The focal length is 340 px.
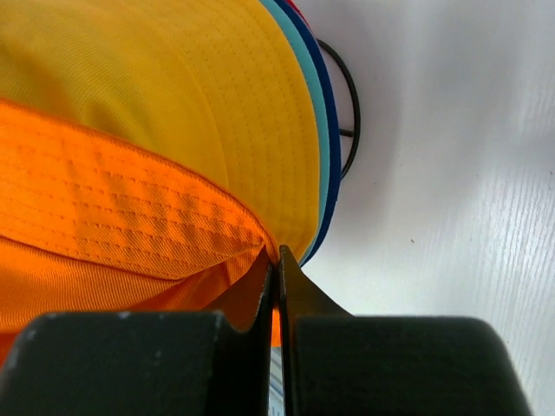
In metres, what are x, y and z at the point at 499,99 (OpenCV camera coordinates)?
(0.131, -0.062, 0.195)

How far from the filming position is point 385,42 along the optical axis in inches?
9.30

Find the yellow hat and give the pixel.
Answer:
[173,87]

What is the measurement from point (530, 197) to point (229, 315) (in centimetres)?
20.6

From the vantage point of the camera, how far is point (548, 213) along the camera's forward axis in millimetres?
195

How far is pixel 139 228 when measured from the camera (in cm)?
12.4

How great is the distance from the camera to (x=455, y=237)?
235 mm

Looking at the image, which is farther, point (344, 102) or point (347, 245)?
point (347, 245)

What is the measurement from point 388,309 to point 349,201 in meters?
0.10

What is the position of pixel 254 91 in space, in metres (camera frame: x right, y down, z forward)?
(-0.008, -0.045, 0.135)

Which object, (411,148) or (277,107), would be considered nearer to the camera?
(277,107)

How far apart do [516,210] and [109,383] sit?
0.785 ft

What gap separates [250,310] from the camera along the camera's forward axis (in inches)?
3.07

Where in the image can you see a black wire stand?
(349, 113)

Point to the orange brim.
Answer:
[104,217]

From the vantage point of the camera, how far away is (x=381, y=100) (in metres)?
0.25

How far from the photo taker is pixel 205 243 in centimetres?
12.8

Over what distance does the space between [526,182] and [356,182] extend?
0.12 m

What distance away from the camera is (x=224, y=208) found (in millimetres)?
124

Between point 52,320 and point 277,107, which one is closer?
point 52,320
